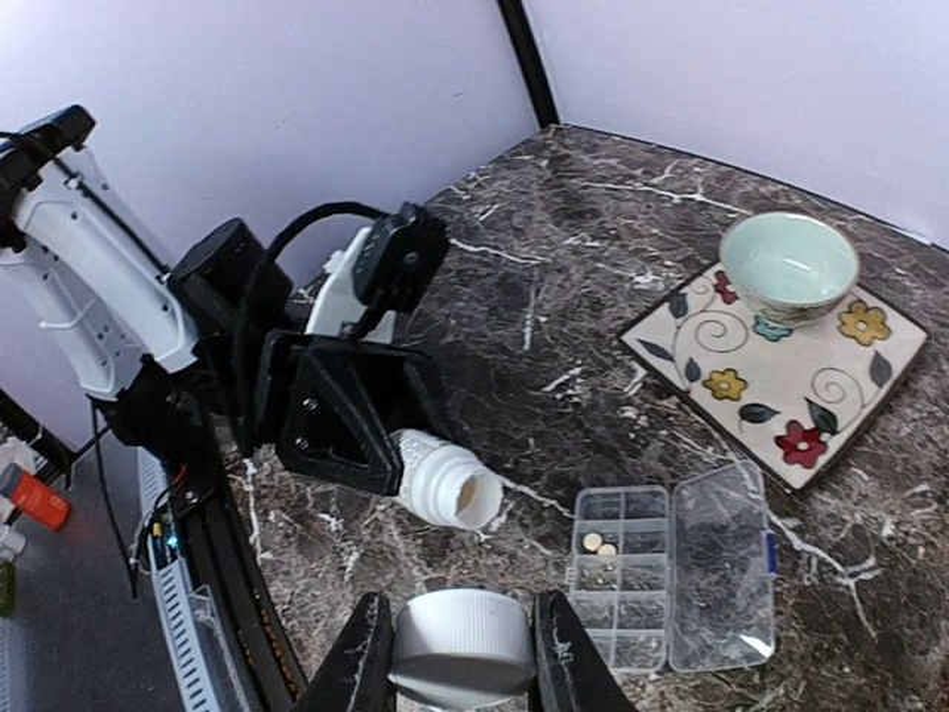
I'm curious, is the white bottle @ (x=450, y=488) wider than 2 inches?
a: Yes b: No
b: No
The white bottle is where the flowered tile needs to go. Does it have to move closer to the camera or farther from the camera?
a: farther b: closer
b: closer
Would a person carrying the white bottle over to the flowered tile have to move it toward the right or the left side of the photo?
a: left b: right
b: right
